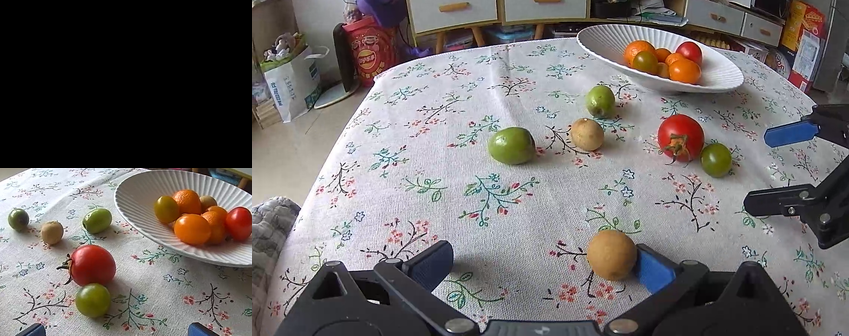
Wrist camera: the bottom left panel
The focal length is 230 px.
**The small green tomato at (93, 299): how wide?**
2.7 centimetres

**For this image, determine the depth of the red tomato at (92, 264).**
18.5 centimetres

